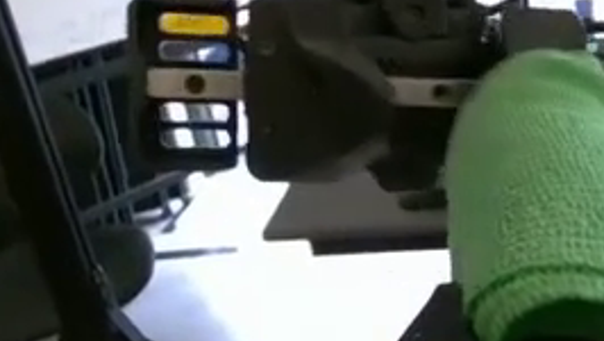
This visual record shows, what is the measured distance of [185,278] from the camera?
296.4cm

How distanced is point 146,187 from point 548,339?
10.561 feet

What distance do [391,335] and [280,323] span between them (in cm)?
41.5

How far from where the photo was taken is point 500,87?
128 mm

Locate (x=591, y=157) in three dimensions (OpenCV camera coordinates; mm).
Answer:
(43, -2, 103)

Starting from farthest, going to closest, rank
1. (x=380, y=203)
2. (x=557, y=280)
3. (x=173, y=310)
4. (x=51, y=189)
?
(x=173, y=310), (x=380, y=203), (x=51, y=189), (x=557, y=280)

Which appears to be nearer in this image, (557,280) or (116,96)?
(557,280)

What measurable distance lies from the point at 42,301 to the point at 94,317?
1085mm

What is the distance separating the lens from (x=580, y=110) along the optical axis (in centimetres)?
11.5

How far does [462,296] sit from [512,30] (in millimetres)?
142

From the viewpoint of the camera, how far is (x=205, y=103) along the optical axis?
24.7 cm

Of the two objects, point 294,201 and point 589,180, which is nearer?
point 589,180

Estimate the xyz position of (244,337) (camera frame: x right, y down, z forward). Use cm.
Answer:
(-18.3, 55.6, 247.8)

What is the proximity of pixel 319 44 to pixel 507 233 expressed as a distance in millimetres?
125

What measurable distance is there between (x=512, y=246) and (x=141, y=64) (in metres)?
0.179

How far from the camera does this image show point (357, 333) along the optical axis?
2360mm

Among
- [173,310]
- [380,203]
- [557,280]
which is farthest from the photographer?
[173,310]

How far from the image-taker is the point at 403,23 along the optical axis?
243mm

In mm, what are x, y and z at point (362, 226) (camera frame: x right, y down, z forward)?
(85, 77, 1008)

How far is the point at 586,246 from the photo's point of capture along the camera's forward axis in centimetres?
8.6

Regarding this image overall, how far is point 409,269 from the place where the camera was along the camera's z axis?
2.670 metres

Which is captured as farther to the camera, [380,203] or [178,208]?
[178,208]

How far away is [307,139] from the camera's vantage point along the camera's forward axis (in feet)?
0.702
